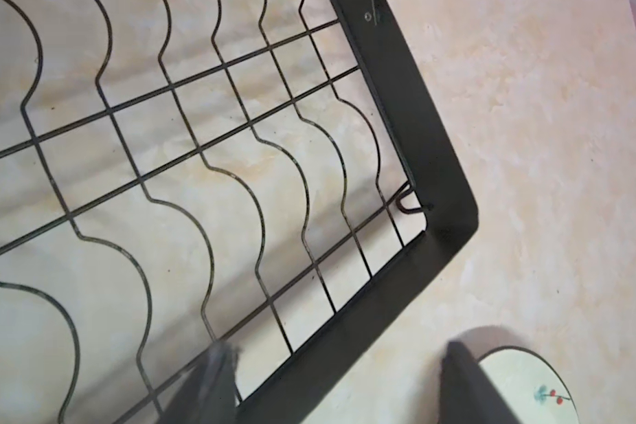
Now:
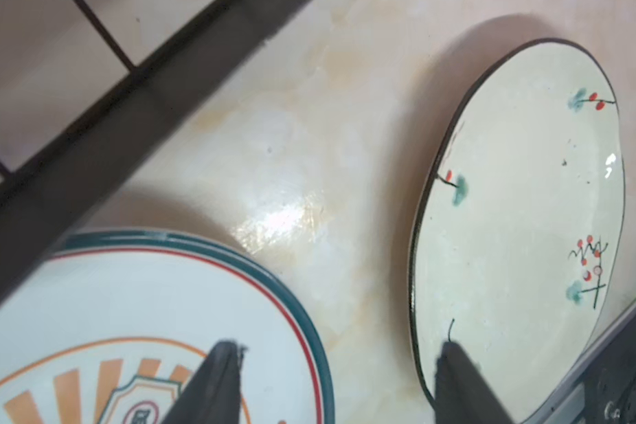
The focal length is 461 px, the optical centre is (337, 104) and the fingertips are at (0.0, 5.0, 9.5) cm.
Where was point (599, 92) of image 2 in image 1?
[556, 389]
